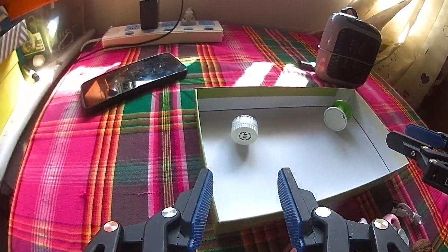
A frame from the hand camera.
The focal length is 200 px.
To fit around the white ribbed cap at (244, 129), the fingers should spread 2.7 centimeters.
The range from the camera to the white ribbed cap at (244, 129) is 19.7 centimeters.
